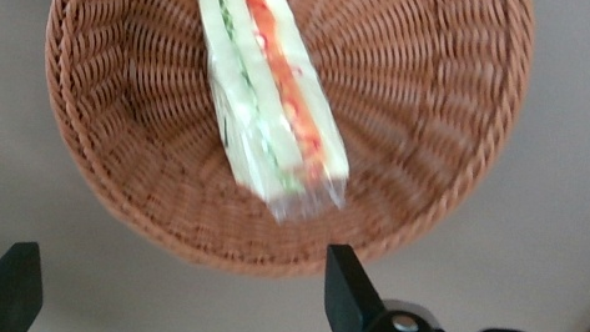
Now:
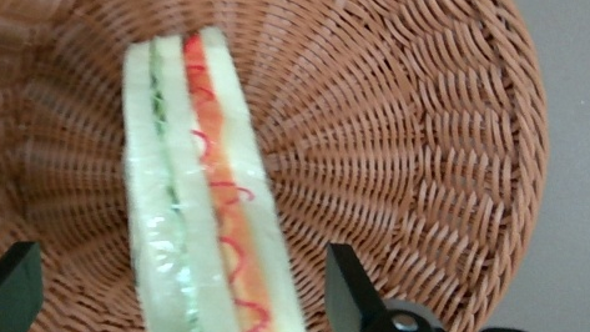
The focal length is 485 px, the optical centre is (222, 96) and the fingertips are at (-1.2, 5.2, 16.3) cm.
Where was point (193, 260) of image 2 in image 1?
[265, 113]
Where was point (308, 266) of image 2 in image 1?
[353, 138]
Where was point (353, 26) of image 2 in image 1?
out of view
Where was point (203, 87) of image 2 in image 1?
[258, 2]
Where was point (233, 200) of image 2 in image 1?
[288, 75]
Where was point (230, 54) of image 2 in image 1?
out of view
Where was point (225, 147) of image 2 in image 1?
[279, 42]
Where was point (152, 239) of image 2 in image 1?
[235, 104]
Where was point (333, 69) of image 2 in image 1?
out of view
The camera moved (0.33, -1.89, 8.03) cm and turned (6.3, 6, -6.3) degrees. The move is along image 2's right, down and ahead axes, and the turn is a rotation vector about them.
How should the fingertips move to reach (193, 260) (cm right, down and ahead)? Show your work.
In image 1: (265, 113)
Lens distortion: small
Corrected for the turn = (265, 113) rotated by (-6.3, -6, 6.3) degrees = (209, 168)
Disparity in y = 168 - 260 = -92 px
Pixels from centre = 168 - 96 = 72 px
Depth = (focal length * move down - pixels from centre * move ahead) / disparity = (485 * (-1.89) - 72 * 8.03) / (-92) = (-916.65 - 578.16) / (-92) = -1494.81 / (-92) = 16.2 cm
Right of the camera = (x - centre x) * depth / focal length = (193 - 222) * 16.2 / 485 = -1.0 cm
Down from the camera = (y - centre y) * depth / focal length = (260 - 96) * 16.2 / 485 = 5.5 cm
From the fingertips = (right, down, depth) - fingertips = (-1.0, 5.5, 16.2) - (-1.2, 5.2, 16.3) = (0.2, 0.3, -0.1) cm
Is that point where the fingertips would close? yes
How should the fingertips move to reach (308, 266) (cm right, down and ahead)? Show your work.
In image 1: (353, 138)
Lens distortion: small
Corrected for the turn = (353, 138) rotated by (-6.3, -6, 6.3) degrees = (293, 202)
Disparity in y = 202 - 266 = -64 px
Pixels from centre = 202 - 96 = 106 px
Depth = (focal length * move down - pixels from centre * move ahead) / disparity = (485 * (-1.89) - 106 * 8.03) / (-64) = (-916.65 - 851.18) / (-64) = -1767.83 / (-64) = 27.6 cm
Right of the camera = (x - centre x) * depth / focal length = (308 - 222) * 27.6 / 485 = 4.9 cm
Down from the camera = (y - centre y) * depth / focal length = (266 - 96) * 27.6 / 485 = 9.7 cm
From the fingertips = (right, down, depth) - fingertips = (4.9, 9.7, 27.6) - (-1.2, 5.2, 16.3) = (6.1, 4.5, 11.3) cm
Is that point where the fingertips would close? no
